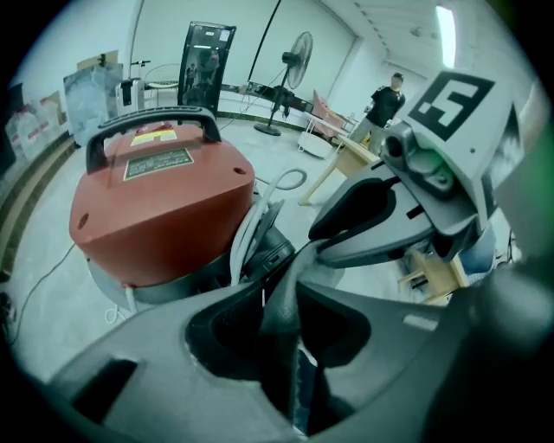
From the camera's viewpoint, the farther of point x=183, y=161 and point x=297, y=195 is point x=297, y=195.
Comparing point x=307, y=221 with point x=260, y=121, the object at greater depth is point x=260, y=121.
The range from the camera to point x=240, y=173 is 11.2 cm.
Seen from the camera, point x=215, y=246 lies at a depth of 10.3 cm.
As the crow flies, point x=338, y=103 to point x=307, y=221 is 317.3 cm.
The direct distance between point x=240, y=173 and point x=183, y=161 works out to 5.3 cm.
